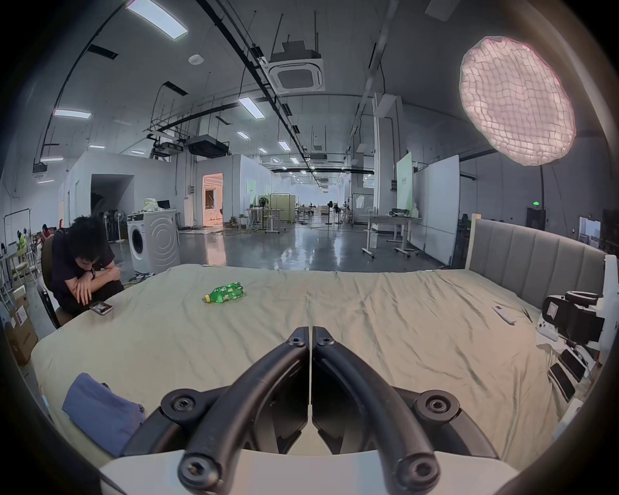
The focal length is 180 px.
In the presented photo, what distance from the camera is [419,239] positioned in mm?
3502

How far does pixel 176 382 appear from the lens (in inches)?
10.12

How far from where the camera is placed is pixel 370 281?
2.846 ft

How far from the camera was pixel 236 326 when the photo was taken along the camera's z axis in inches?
19.61

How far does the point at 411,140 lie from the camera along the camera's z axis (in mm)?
5725

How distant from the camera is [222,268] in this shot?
1012mm

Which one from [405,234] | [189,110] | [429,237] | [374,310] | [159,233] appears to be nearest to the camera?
[374,310]

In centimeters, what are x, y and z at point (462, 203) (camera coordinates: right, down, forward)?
(718.0, -209.2, 651.8)

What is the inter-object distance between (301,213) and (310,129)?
379.9cm

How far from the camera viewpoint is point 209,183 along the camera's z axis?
6.637 meters

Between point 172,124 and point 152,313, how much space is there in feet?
20.967

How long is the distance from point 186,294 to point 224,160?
7.325 metres

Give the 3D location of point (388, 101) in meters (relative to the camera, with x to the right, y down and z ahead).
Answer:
(1.819, -3.373, 3.089)

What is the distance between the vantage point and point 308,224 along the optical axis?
6774 millimetres

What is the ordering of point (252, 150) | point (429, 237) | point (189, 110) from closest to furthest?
point (429, 237) → point (189, 110) → point (252, 150)

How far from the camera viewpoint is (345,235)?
5221mm

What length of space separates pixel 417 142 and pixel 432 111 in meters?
1.512

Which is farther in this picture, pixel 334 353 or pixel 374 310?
pixel 374 310

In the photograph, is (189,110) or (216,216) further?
(216,216)

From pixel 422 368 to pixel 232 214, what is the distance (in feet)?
24.007

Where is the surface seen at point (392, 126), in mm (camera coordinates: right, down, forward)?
(2816, -4118, 4927)

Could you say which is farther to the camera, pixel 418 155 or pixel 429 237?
pixel 418 155

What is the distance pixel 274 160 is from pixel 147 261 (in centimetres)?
702.0
